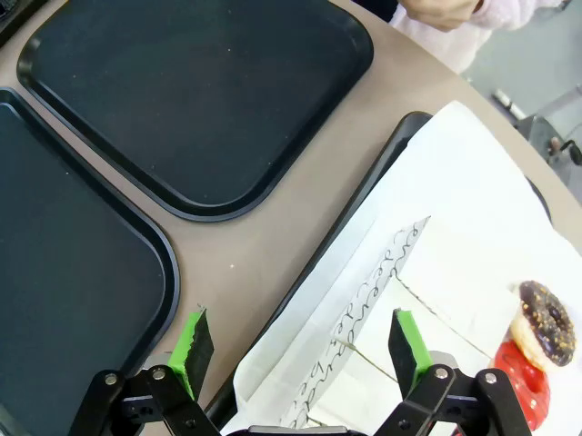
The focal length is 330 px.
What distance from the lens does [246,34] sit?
0.923 ft

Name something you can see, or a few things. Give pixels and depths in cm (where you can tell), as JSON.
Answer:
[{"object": "white paper box", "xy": [364, 310], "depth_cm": 20.7}, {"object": "chocolate donut", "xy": [546, 322], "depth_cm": 21.3}, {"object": "paper-lined tray", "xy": [364, 194], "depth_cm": 25.8}, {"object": "red donut", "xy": [518, 386]}]

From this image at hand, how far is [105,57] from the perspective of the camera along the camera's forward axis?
26.2cm

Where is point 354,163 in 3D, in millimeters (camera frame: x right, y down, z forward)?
(53, -52, 274)

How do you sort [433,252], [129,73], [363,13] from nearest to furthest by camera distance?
1. [433,252]
2. [129,73]
3. [363,13]

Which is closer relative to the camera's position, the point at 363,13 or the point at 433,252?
the point at 433,252

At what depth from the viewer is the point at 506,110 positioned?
4.842ft

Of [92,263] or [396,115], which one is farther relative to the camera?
[396,115]

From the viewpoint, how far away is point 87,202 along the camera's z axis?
9.36 inches

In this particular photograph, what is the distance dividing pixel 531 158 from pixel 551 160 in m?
0.991

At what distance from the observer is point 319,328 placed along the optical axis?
223 mm

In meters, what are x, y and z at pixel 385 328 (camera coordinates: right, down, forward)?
(0.059, 0.065, 0.195)

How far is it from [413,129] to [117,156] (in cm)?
25.9

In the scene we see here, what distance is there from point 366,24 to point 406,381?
13.36 inches

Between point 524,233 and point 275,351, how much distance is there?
0.252 m

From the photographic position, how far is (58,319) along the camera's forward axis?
21.7cm

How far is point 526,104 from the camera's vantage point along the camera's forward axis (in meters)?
1.345

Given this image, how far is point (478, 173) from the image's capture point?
268 mm
